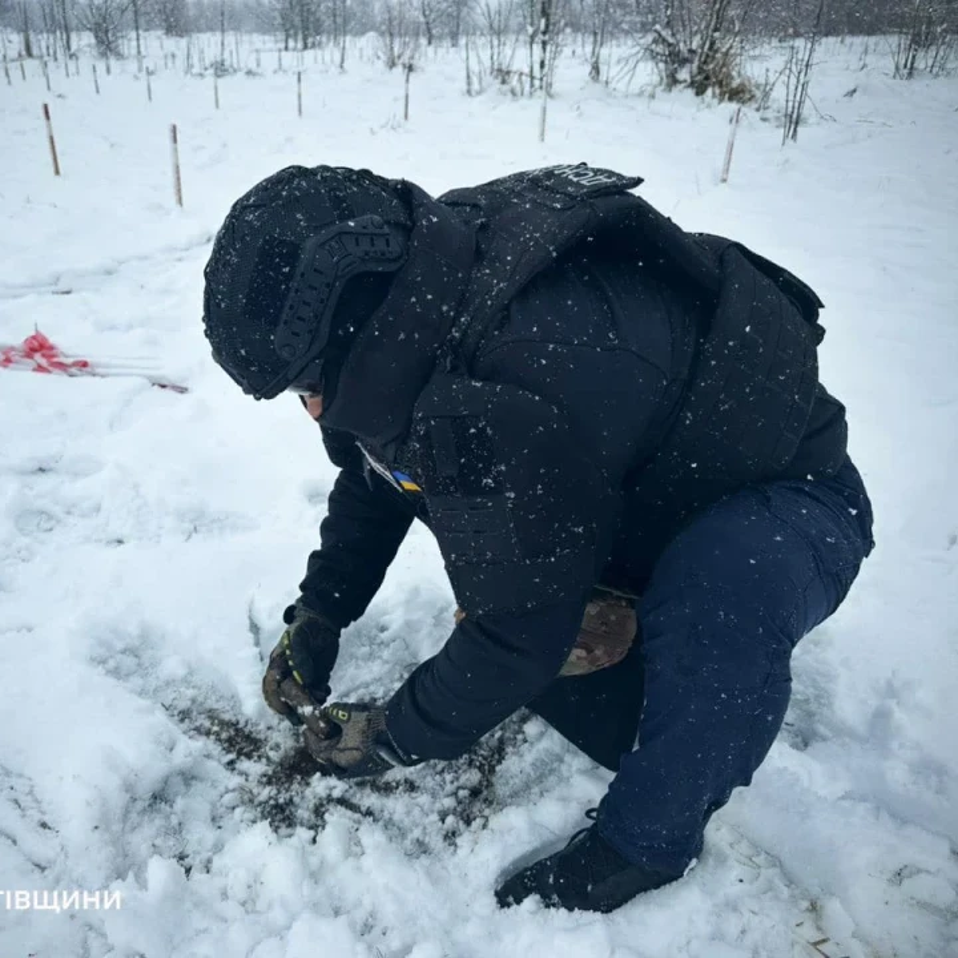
Depth to the wooden stake in snow at (x=176, y=162), please. Answer: About 4647 mm from the camera.
What's the distance from my viewpoint to the jacket sleeve at (x=480, y=677)? Answer: Roughly 1023 mm from the viewpoint.
Estimate depth: the dark trousers. Answer: 1003 mm.
closer one? the black boot / the black helmet Answer: The black helmet.
What's the extra depth of the work glove at (x=301, y=668) beyond the point at (x=627, y=212)? Answer: 395 mm farther.
How much distance separates the camera from the point at (x=405, y=313)? Answer: I'd say 929 mm.
What's the camera depth reading for the point at (x=711, y=641)? Answer: It's about 1006 mm away.
